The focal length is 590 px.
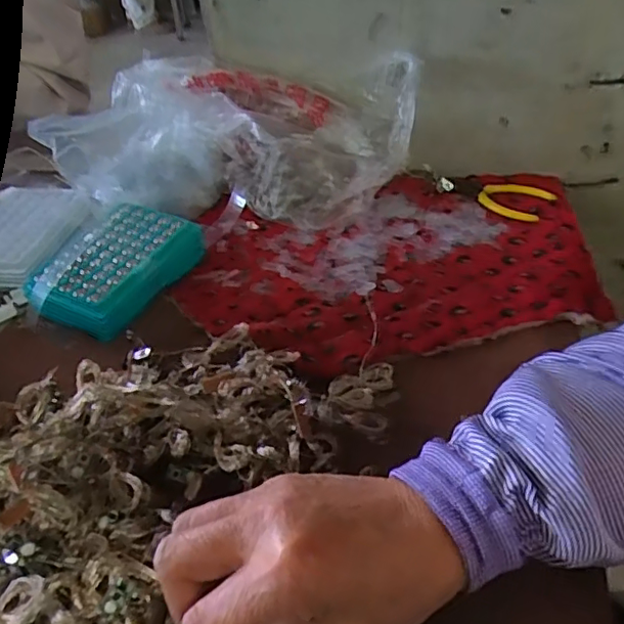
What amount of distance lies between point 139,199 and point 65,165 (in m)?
0.078

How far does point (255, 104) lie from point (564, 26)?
292mm

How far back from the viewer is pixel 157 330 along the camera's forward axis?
48.2 cm

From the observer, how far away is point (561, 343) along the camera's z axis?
43.6 cm

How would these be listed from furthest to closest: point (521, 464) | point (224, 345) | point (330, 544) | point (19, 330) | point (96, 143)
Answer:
point (96, 143) > point (19, 330) > point (224, 345) > point (521, 464) > point (330, 544)

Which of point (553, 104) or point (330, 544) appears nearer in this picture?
point (330, 544)

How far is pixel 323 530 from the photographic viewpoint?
24.4cm

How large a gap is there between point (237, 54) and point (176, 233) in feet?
0.677

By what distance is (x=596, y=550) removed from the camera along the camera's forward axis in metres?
0.260

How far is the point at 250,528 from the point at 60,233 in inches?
15.97

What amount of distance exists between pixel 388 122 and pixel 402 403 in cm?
26.6

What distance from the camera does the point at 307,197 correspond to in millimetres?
571

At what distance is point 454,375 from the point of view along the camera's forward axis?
0.415 meters

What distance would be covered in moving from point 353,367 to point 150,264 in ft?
0.666

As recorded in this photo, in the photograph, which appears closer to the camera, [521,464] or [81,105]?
[521,464]

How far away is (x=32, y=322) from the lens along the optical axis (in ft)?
1.674

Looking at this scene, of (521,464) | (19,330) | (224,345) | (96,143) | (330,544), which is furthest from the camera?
(96,143)

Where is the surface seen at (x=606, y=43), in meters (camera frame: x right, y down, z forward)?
(0.251, -0.229, 0.504)

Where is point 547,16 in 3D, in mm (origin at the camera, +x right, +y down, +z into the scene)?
(199, -249, 497)

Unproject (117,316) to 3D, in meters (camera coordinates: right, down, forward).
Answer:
(-0.157, 0.004, 0.474)

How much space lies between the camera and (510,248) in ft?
1.667

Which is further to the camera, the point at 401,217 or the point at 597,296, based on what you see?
the point at 401,217

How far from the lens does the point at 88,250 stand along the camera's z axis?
20.48 inches
